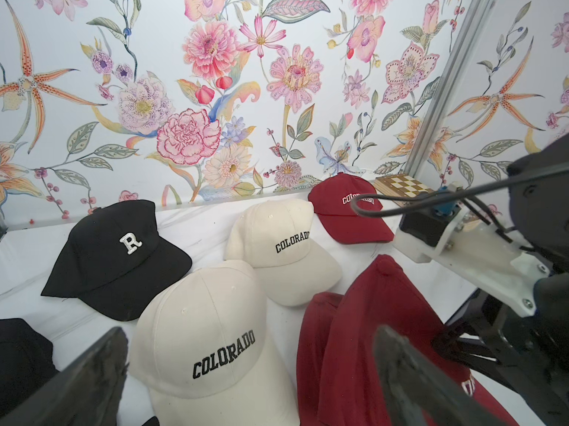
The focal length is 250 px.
If this photo were rotated a quarter turn counterclockwise, would the back black cap seen at (117, 263) end up below or above the cream fabric cap seen at (298, 271)? Answer: below
From the camera's view, would pushing the back black cap seen at (117, 263) on its left side make it slide toward the cream fabric cap seen at (298, 271)? Answer: yes
